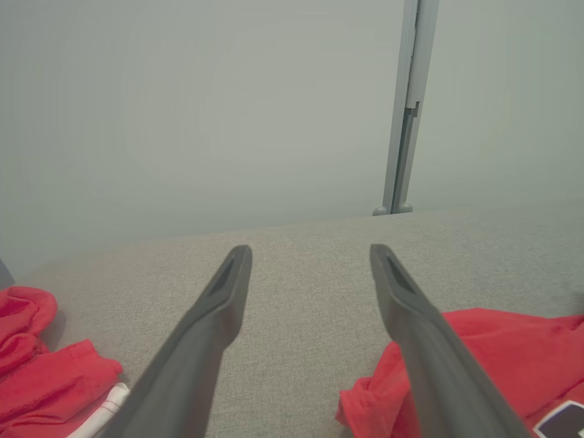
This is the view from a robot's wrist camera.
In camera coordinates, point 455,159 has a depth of 76 centimeters.
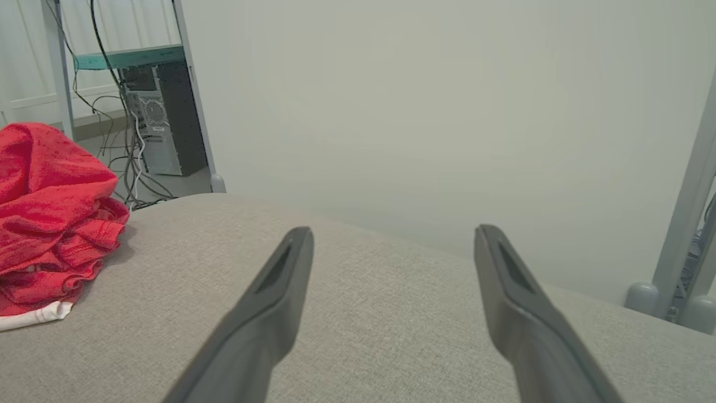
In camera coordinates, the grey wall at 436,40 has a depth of 61 centimeters.
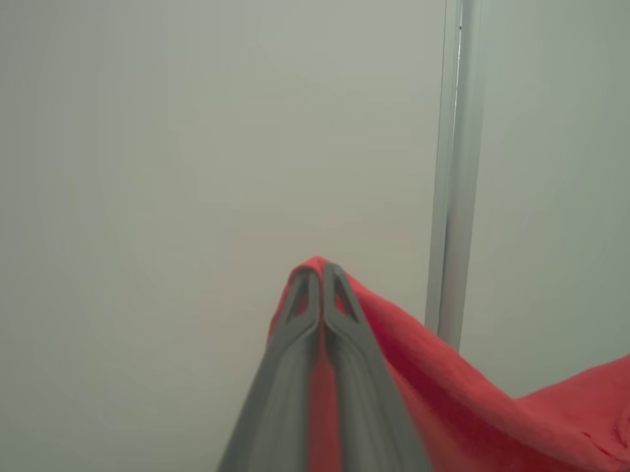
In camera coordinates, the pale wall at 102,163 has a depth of 36 centimeters.
